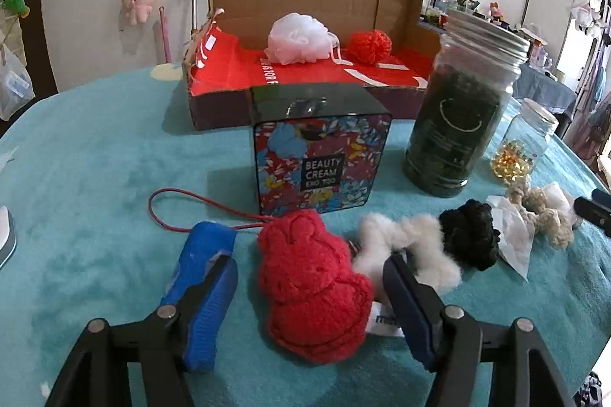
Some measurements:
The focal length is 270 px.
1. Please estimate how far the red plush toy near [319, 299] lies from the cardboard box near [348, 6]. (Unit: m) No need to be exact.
0.46 meters
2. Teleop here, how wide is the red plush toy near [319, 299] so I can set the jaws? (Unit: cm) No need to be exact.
Roughly 4 centimeters.
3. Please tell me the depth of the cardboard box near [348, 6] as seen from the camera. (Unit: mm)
Approximately 371 millimeters.
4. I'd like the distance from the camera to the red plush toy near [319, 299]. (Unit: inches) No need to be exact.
That's 4 inches.
